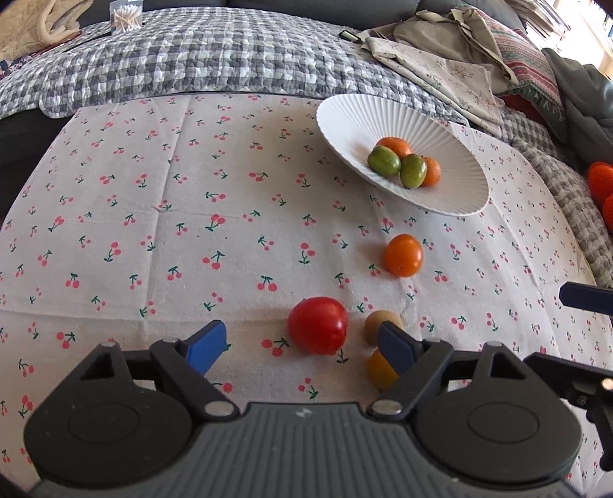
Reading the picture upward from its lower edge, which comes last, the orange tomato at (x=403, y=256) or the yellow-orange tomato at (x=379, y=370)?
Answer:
the orange tomato
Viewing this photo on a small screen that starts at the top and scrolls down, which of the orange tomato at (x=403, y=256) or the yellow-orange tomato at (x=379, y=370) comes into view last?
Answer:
the yellow-orange tomato
